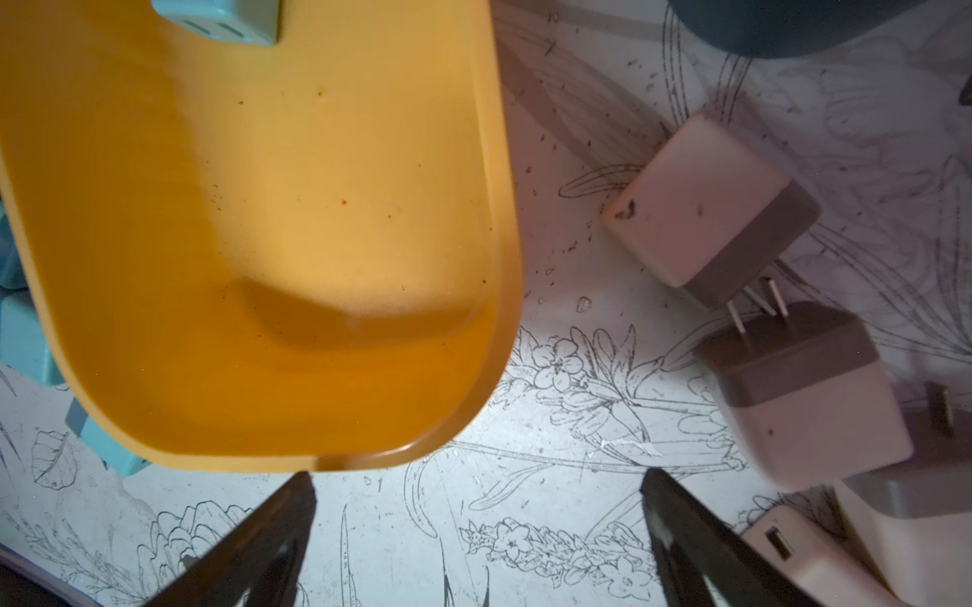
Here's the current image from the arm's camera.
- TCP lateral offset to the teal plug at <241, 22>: 9.4 centimetres left
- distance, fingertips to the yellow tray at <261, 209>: 15.6 centimetres
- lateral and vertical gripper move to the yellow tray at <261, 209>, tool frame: 10.6 centimetres left / 5.0 centimetres up
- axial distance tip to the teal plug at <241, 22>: 10.1 centimetres
